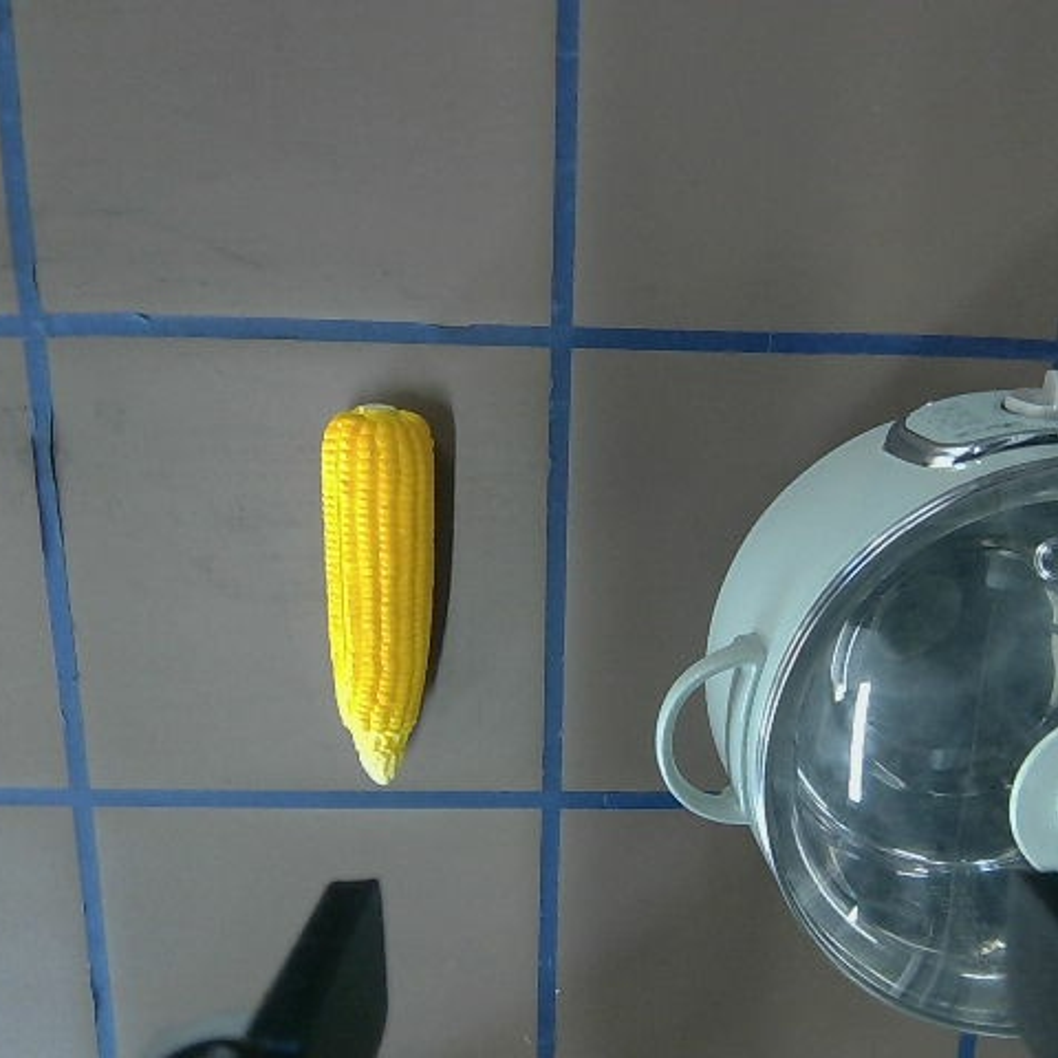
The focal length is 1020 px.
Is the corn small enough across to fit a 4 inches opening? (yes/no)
Yes.
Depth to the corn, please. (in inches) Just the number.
17.2
